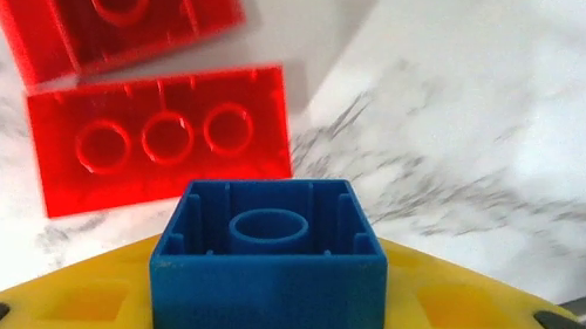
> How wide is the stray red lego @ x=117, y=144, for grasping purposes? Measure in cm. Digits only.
3.1
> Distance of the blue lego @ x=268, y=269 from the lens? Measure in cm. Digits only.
6.6
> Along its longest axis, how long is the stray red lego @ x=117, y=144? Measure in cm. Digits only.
6.3
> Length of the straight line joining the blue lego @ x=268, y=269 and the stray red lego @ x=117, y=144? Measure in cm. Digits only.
6.5
